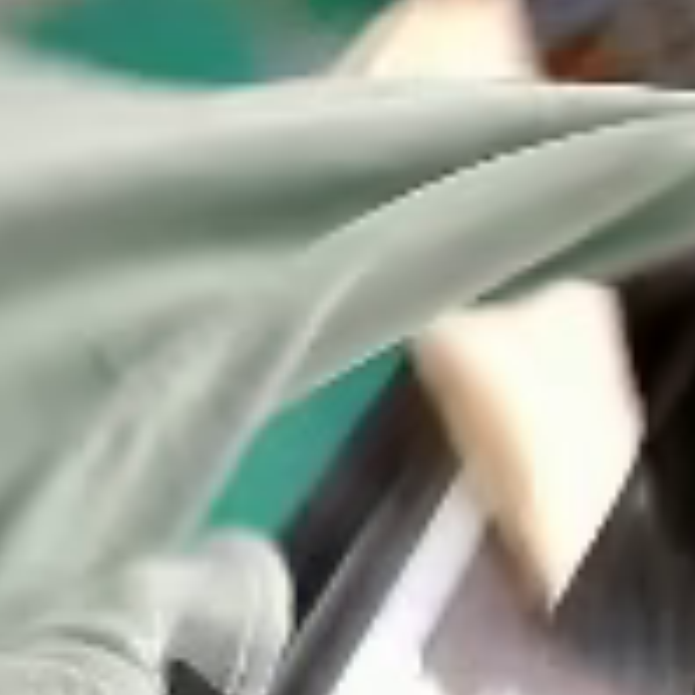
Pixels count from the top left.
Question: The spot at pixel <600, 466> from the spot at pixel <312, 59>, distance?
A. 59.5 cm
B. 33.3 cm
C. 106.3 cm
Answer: B

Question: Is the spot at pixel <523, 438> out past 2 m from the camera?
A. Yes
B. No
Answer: B

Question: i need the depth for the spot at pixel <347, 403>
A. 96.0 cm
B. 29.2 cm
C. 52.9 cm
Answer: A

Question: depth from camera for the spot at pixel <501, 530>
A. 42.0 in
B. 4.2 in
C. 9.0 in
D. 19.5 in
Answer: A

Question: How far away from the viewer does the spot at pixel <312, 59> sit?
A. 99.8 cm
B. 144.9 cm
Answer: A

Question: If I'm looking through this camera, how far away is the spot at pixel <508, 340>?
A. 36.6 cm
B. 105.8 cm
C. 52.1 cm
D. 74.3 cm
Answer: B

